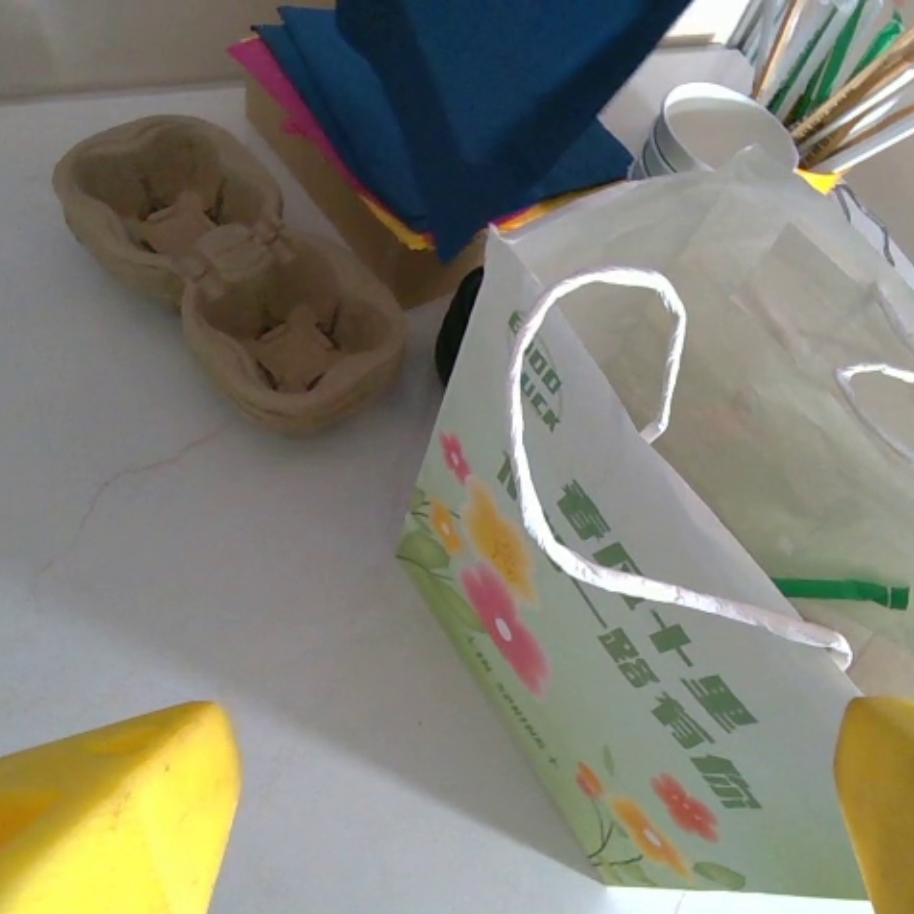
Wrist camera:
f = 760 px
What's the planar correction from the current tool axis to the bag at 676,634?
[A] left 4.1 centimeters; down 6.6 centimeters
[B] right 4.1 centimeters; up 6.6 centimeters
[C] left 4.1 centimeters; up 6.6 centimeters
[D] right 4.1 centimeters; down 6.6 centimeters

D

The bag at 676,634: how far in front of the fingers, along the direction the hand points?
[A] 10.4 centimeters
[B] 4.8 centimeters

A

